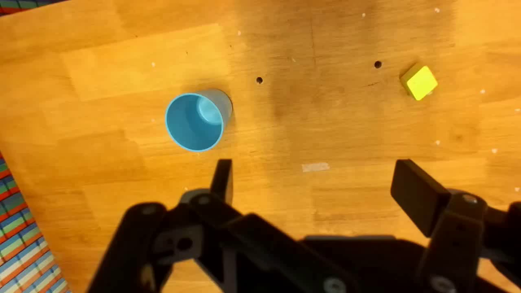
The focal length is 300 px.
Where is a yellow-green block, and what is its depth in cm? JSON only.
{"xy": [418, 79], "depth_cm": 36.0}
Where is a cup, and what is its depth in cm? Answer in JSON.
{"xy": [198, 115], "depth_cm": 45.2}
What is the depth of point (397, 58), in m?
0.381
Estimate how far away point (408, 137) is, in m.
0.412
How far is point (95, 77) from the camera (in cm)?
47.3
